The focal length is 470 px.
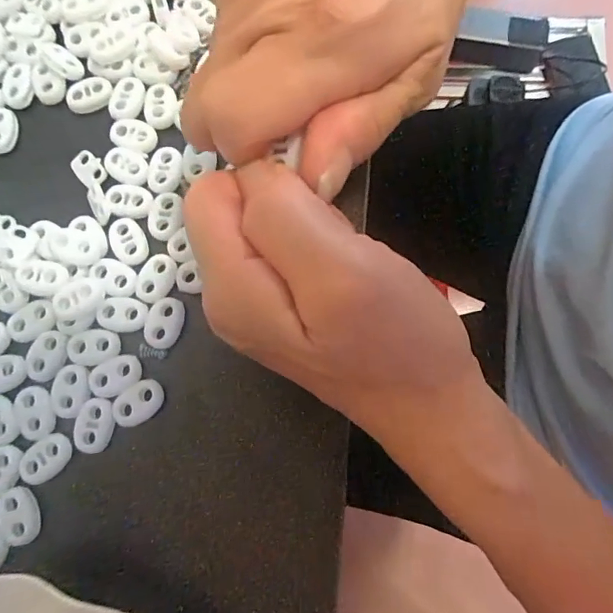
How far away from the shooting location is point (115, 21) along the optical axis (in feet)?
0.777

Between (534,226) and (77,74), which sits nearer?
(77,74)

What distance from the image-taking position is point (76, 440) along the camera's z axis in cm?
19.6

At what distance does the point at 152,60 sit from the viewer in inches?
9.09

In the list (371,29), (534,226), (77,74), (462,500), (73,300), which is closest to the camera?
(371,29)

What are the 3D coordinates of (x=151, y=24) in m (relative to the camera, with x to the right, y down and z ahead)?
(-0.077, -0.141, 0.236)

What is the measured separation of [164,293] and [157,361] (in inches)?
1.17

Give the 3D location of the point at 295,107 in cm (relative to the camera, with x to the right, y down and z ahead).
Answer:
(-0.3, -5.7, 13.6)

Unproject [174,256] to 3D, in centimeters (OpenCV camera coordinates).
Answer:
(-5.9, -2.2, 21.2)

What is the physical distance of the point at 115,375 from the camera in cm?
20.2

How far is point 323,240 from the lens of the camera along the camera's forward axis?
12.4 centimetres

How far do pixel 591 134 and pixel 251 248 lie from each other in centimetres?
31.2

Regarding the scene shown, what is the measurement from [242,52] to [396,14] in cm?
4.5

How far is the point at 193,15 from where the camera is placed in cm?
23.3

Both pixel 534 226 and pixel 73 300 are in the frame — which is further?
pixel 534 226

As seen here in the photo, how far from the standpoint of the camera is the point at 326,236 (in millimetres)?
125

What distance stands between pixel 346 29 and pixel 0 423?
20.2 centimetres

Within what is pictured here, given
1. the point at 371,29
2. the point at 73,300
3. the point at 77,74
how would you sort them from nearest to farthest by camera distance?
the point at 371,29, the point at 73,300, the point at 77,74

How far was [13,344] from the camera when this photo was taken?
0.210 meters

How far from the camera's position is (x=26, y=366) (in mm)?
206

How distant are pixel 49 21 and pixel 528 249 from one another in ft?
1.015

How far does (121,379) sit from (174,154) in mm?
106
